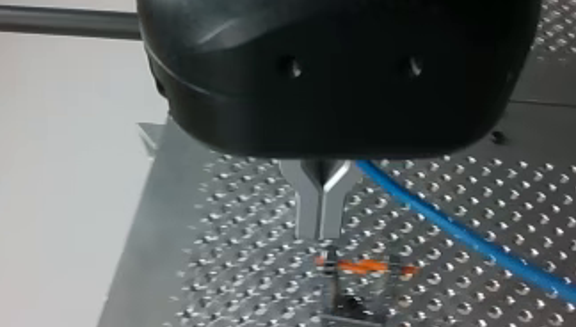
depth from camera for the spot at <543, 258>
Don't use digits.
Three hundred ninety millimetres
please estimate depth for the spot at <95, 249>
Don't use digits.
Four hundred thirty-nine millimetres
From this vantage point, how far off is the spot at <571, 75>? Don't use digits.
Four hundred ninety-seven millimetres
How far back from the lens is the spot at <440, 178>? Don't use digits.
Four hundred thirty-seven millimetres
